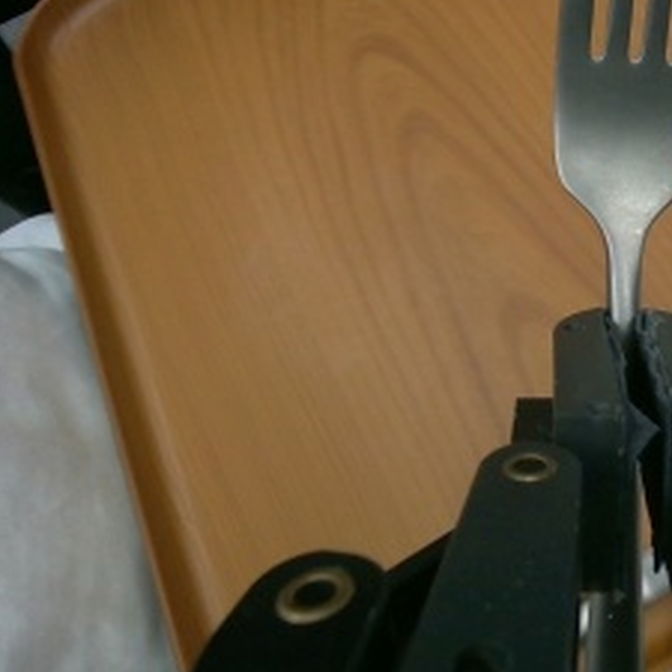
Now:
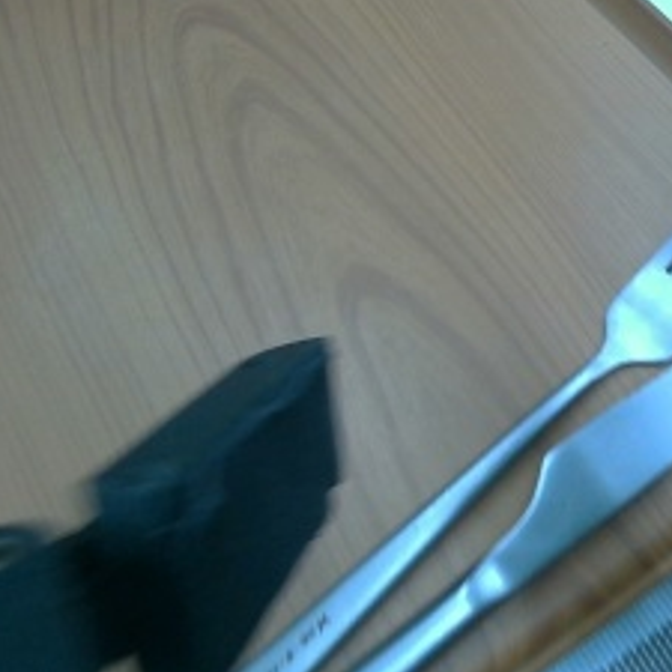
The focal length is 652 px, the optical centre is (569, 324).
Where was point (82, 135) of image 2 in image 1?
[276, 159]
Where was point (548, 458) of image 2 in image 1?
out of view
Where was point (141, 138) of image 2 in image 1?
[326, 163]
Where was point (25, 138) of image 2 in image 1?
[231, 160]
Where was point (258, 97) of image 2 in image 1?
[425, 126]
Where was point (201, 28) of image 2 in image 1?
[372, 57]
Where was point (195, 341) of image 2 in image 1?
[380, 353]
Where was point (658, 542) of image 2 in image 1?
out of view
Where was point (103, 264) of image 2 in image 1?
[300, 278]
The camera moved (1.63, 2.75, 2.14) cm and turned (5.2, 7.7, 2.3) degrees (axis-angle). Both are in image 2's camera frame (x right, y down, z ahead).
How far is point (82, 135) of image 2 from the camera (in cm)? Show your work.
Same point in image 1: (276, 159)
Lens distortion: small
Without the rotation = (276, 159) rotated by (-5.2, -7.7, -2.3) degrees = (164, 225)
Parallax in y = 225 - 135 = 90 px
Pixels from centre = 225 - 324 = -99 px
Depth = (focal length * move down - pixels from centre * move ahead) / parallax = (652 * 2.75 - (-99) * 2.14) / 90 = (1793 - (-211.86)) / 90 = 2004.86 / 90 = 22.3 cm
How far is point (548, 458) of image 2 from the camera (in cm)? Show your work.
Same point in image 1: out of view, so can't triangulate
Estimated depth ≈ 16.1 cm
